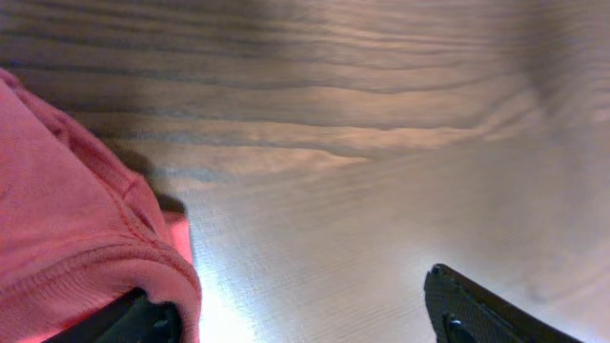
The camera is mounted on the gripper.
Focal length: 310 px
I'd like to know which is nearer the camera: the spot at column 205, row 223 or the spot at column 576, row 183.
Should be the spot at column 205, row 223.
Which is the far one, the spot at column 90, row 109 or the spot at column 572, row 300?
The spot at column 572, row 300, it's more distant.
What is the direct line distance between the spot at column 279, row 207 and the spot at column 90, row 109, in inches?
Somewhere around 4.3 in.
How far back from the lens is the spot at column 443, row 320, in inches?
I'd say 3.4 in.
